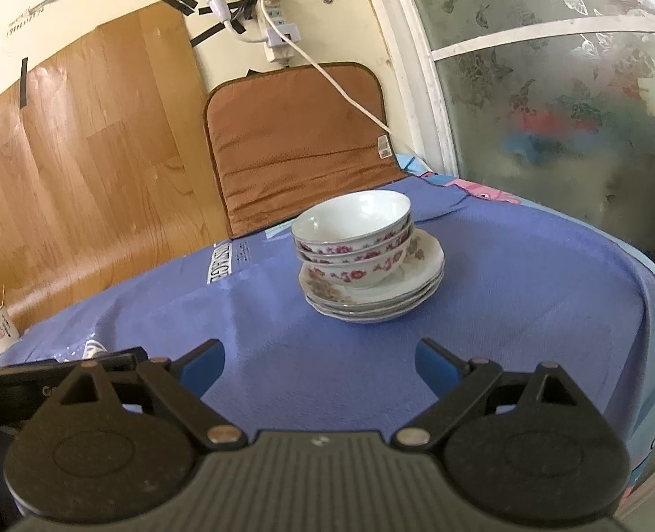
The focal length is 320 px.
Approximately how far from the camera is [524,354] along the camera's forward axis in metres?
0.169

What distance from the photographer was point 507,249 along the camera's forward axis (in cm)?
26.4

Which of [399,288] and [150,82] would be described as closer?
[399,288]

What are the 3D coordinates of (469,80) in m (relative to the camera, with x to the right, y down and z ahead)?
(0.281, -0.362, 0.504)

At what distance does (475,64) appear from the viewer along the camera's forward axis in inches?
18.32

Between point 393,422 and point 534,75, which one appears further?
point 534,75

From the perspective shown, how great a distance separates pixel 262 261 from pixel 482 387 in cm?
33.5

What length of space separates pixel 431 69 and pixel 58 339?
0.882 m

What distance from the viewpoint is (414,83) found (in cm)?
61.7

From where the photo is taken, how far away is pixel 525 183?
508mm

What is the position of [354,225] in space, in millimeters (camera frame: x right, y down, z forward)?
(22, -33, 260)

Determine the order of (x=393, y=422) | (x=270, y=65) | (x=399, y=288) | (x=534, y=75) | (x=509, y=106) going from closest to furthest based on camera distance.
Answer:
(x=393, y=422)
(x=399, y=288)
(x=534, y=75)
(x=509, y=106)
(x=270, y=65)

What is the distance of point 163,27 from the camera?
0.442 m

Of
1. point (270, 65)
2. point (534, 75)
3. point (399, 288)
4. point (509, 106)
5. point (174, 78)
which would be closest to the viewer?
point (399, 288)

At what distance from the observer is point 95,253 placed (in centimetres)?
56.0

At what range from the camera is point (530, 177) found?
1.607ft

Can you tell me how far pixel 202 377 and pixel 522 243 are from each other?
28.5 cm

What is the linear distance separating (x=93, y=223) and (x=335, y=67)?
1.996ft

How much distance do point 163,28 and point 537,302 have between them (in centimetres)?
74.0

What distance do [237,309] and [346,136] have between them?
1.570 ft

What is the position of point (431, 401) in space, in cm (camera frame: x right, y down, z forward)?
(6.0, 7.7, 16.4)

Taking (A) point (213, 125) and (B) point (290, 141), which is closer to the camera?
(A) point (213, 125)

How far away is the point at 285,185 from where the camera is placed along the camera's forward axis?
2.054 ft
